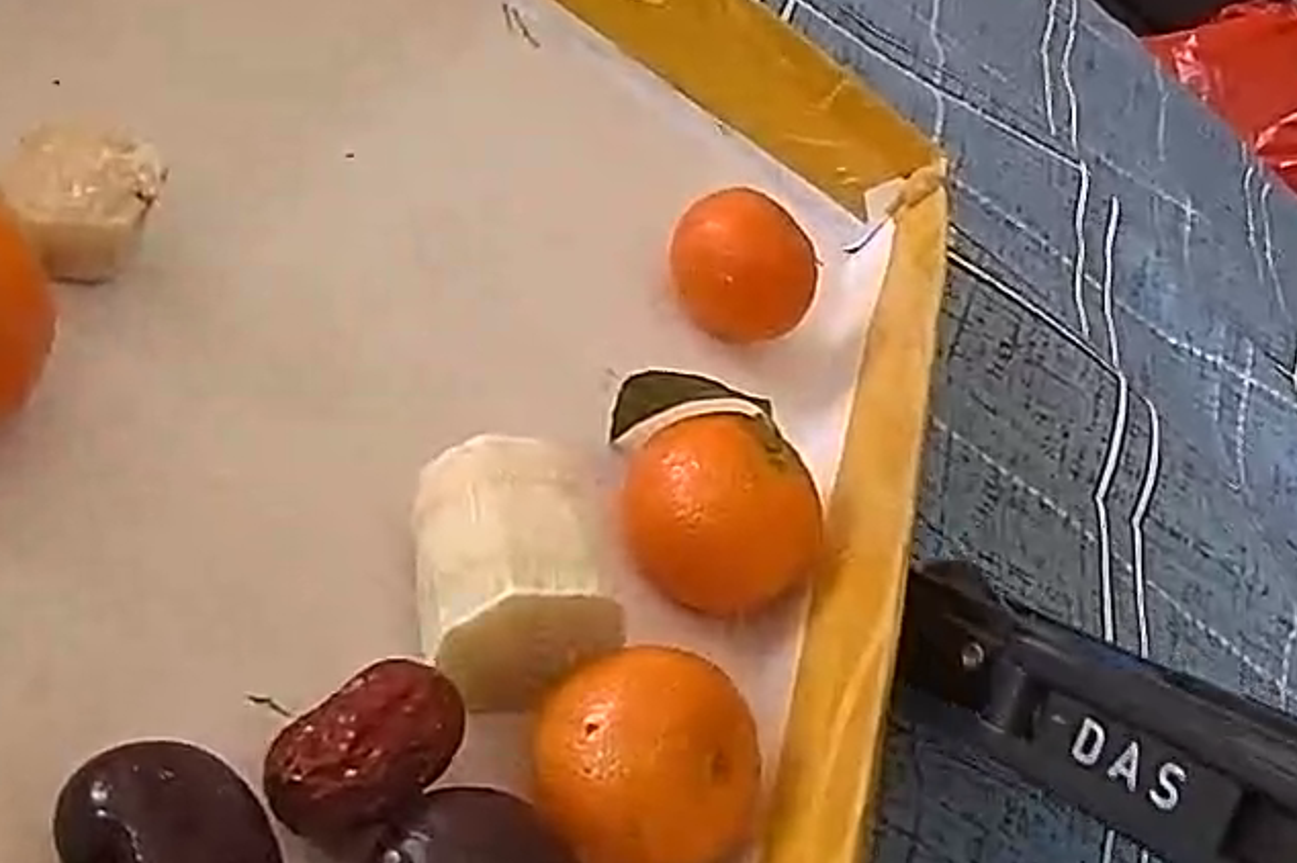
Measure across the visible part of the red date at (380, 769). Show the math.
Real size ≈ 1.9 cm
Edge pixels: (323, 698), (413, 810)
Apparent size = √((413 − 323)² + (810 − 698)²) = 144 px
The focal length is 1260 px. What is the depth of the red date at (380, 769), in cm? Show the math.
Distance = focal length × real size ÷ apparent size = 1260 × 1.9 ÷ 144 = 16.6 cm
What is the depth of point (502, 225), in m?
0.266
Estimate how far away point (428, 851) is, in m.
0.157
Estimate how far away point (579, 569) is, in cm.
18.4
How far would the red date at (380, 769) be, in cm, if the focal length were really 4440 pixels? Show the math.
Distance = focal length × real size ÷ apparent size = 4440 × 1.9 ÷ 144 = 58.6 cm
